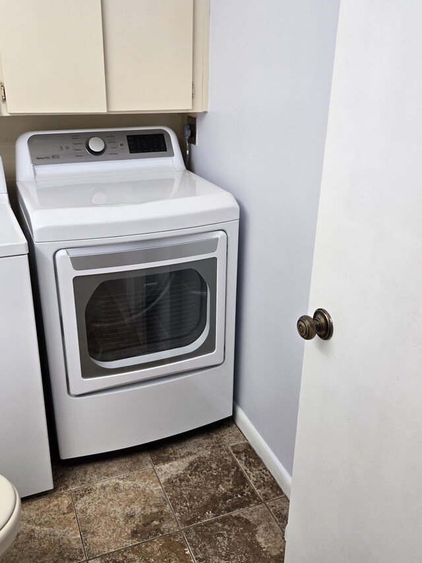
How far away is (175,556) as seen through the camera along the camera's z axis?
1552 millimetres

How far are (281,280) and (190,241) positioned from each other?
34 centimetres

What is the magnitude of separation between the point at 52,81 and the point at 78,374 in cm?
101

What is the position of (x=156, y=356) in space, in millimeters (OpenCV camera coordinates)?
(-199, 272, 1865)

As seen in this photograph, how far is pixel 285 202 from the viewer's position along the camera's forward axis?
61.6 inches

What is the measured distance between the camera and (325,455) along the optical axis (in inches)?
43.4

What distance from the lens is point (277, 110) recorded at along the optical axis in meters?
1.54

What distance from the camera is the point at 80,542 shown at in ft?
5.23

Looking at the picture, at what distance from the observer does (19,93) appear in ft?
5.71

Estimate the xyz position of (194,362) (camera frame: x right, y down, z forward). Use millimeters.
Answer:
(-63, 302, 1917)

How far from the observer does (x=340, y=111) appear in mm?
911

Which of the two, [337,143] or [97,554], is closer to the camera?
[337,143]

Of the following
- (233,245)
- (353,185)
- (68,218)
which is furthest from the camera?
(233,245)

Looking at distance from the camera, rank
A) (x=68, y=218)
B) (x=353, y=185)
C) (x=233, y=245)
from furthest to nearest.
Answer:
(x=233, y=245) > (x=68, y=218) > (x=353, y=185)

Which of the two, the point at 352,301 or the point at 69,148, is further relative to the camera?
the point at 69,148

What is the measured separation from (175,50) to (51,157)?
0.62 metres

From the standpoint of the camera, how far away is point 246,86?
1.71 metres

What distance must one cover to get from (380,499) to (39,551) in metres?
1.13

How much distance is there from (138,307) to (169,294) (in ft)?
0.39

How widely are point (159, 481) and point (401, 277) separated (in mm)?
1343

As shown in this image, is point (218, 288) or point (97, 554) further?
point (218, 288)

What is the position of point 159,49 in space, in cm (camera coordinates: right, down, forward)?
(-19, -86, 189)

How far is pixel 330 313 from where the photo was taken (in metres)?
1.01
